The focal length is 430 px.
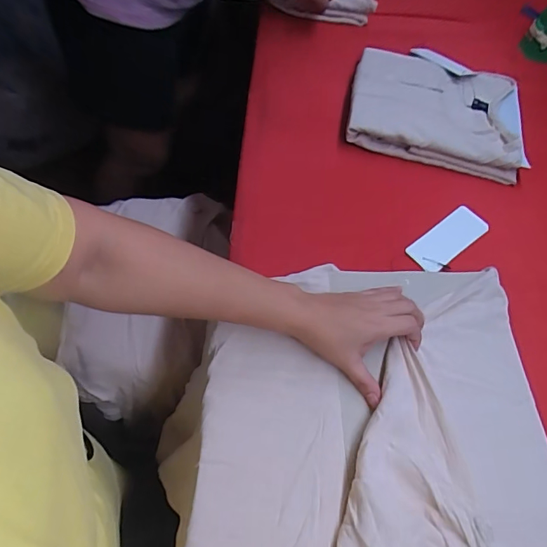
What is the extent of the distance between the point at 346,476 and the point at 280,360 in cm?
12.6

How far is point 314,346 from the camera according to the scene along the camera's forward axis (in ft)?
1.434

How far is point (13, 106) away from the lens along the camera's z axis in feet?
4.285

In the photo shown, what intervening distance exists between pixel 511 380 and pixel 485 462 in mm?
97

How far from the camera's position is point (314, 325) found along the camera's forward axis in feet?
1.403

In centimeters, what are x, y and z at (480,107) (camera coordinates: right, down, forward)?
(31.6, -25.3, 65.8)

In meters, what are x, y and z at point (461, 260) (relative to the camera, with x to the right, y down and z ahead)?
(0.235, -0.016, 0.542)

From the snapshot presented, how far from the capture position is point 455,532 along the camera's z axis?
0.376 m

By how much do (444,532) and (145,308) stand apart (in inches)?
12.73

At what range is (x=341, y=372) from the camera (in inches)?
17.37

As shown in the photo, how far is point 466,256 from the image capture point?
545mm

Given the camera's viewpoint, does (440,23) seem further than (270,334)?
Yes

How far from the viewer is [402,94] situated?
0.647 metres

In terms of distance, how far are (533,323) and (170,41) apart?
908 millimetres

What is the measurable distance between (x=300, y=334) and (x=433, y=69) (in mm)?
519

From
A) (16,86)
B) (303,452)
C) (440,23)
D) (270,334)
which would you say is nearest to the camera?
(303,452)

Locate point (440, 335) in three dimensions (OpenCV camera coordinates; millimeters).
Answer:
(184, 68, 476)

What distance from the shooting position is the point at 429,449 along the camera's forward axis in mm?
410

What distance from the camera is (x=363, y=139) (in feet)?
2.003

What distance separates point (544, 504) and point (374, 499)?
0.163 metres

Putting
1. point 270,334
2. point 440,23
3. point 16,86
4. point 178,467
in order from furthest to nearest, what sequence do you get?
point 16,86 > point 440,23 > point 178,467 > point 270,334

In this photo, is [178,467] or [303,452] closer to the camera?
[303,452]
